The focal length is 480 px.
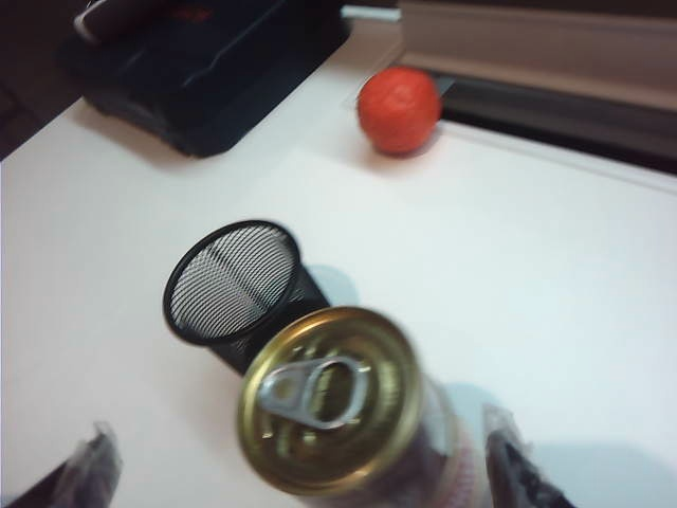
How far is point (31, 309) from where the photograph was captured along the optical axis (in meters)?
0.495

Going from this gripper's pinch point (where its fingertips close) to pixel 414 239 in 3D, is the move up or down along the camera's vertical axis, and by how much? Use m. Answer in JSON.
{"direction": "up", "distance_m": 0.047}

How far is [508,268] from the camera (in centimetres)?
34.0

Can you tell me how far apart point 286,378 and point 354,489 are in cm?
3.8

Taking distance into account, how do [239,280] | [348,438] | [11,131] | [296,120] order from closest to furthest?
[348,438] → [239,280] → [296,120] → [11,131]

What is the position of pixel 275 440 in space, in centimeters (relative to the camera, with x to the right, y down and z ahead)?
(-1.8, 5.0, 12.8)

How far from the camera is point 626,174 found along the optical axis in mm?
353

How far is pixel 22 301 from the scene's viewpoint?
1.670 ft

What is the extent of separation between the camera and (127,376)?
1.303ft

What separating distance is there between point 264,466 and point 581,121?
0.387 metres

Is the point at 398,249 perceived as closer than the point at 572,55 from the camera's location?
Yes

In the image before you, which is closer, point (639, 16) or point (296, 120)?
point (639, 16)

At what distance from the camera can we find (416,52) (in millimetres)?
539

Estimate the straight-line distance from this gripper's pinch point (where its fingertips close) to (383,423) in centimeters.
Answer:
3.1

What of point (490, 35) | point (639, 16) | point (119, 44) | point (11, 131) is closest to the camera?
point (639, 16)

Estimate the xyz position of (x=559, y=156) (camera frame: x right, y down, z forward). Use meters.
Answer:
(0.171, -0.077, 0.384)

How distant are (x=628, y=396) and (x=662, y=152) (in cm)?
19.1

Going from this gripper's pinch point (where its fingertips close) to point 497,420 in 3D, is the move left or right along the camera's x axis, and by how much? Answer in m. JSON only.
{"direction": "right", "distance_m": 0.098}

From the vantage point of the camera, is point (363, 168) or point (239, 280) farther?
point (363, 168)

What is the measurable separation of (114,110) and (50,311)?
0.977ft

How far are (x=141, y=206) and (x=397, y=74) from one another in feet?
1.054

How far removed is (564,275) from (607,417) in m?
0.095

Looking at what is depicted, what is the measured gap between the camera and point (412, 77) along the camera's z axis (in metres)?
0.405

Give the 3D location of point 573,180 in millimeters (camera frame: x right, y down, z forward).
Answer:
(174, -54, 366)

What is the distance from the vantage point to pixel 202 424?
0.345 metres

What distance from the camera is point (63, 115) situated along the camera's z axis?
0.780m

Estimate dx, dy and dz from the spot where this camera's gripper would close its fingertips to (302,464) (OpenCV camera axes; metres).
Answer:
(-0.002, 0.016, 0.025)
